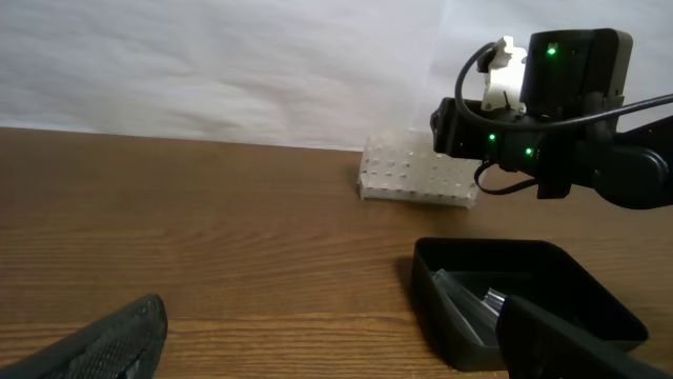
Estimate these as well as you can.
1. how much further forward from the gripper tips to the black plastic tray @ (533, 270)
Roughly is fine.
26 cm
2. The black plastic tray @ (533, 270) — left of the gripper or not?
no
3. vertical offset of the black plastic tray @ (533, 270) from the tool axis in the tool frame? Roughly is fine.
19 cm down
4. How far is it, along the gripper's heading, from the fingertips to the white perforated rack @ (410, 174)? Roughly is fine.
39 cm
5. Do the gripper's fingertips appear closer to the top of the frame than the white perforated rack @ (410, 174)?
no
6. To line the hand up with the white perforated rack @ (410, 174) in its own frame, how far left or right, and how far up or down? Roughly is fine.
9 cm right; 12 cm down
